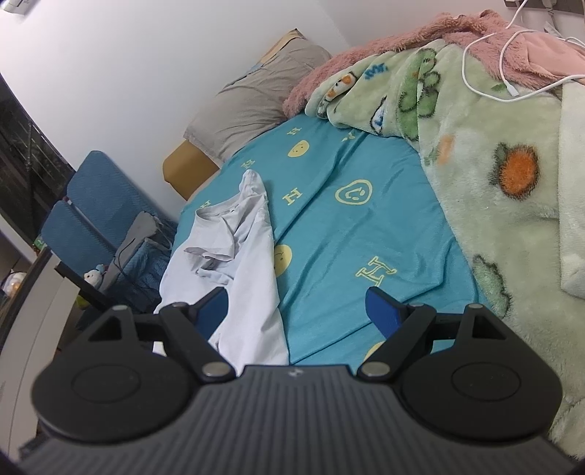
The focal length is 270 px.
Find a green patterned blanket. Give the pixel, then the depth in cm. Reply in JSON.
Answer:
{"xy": [494, 164], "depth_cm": 21.6}

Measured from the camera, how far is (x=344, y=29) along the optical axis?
104.2 cm

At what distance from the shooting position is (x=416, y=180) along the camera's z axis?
411 mm

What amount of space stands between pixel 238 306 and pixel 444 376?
0.375 metres

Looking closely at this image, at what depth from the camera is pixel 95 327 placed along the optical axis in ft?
0.212

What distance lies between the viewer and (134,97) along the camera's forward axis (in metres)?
1.037

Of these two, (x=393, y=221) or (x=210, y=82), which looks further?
(x=210, y=82)

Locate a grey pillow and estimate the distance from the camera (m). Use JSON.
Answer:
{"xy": [256, 99], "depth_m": 0.991}

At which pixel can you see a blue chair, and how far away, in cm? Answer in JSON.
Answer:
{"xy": [91, 205], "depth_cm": 119.3}

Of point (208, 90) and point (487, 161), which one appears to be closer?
point (487, 161)

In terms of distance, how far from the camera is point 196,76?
3.501 ft

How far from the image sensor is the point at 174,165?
1148mm

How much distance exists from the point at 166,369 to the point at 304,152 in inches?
28.25

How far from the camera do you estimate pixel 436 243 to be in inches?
12.65

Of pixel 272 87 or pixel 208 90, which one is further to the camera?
pixel 208 90

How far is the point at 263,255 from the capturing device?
446 mm

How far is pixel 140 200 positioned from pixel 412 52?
1.386 m

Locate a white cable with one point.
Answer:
(512,91)

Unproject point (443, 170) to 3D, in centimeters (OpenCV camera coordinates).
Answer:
(19.1, -7.2, 31.4)

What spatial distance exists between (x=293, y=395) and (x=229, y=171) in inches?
37.74

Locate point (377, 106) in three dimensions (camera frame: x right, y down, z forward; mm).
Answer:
(177, -262, 538)
